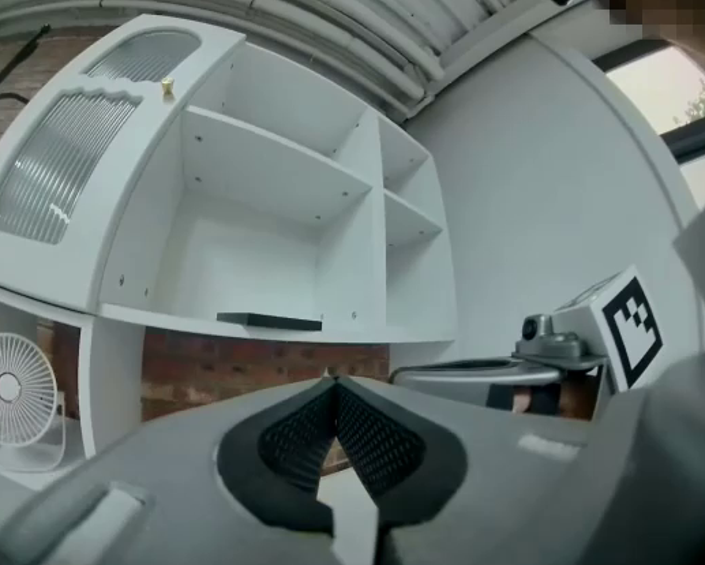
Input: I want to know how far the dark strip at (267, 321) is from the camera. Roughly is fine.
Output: Looks like 24 cm.
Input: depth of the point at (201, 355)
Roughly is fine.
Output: It's roughly 42 cm from the lens.
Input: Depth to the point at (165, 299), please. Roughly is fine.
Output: 35 cm, roughly.
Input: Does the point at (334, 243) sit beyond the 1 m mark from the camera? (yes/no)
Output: No
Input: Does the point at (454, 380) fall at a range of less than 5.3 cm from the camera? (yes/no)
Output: No
